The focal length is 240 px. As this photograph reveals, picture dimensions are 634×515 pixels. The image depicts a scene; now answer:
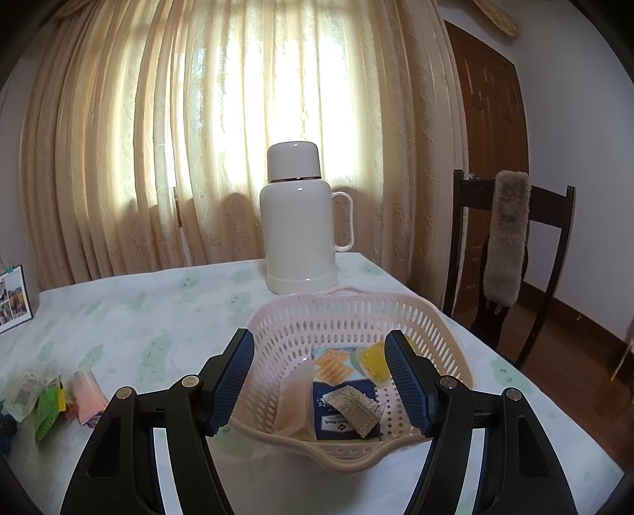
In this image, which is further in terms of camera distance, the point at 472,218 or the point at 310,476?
the point at 472,218

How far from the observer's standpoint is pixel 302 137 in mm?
830

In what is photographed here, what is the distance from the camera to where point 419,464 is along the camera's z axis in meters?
0.12

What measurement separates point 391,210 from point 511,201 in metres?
0.59

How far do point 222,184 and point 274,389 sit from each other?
860mm

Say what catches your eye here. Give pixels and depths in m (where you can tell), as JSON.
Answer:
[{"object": "yellow jelly cup", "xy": [375, 361], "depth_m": 0.198}, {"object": "white thermos", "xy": [299, 222], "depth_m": 0.359}, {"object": "dark wooden chair", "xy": [545, 207]}, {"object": "translucent bag", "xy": [295, 396], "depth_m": 0.163}, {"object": "dark blue packet", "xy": [337, 420], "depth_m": 0.152}, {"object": "small foil sachet", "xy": [357, 408], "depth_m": 0.146}]

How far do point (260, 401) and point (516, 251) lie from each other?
0.66 m

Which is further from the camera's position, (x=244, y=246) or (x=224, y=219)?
(x=244, y=246)

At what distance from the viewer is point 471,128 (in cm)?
109.1

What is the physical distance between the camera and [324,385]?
184 millimetres

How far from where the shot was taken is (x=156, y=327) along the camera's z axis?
0.31m

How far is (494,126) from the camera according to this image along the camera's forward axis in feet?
3.70

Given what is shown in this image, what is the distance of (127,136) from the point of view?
0.66 metres

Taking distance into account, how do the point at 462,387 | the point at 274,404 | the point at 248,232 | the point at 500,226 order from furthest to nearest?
the point at 248,232 > the point at 500,226 > the point at 274,404 > the point at 462,387

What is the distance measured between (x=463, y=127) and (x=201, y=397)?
4.493ft

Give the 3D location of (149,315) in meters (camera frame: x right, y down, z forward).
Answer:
(-0.283, 0.080, 0.335)

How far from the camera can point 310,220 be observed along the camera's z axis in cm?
36.1

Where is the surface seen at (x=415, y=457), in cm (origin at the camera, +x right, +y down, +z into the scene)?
(7.2, 14.0, 12.9)
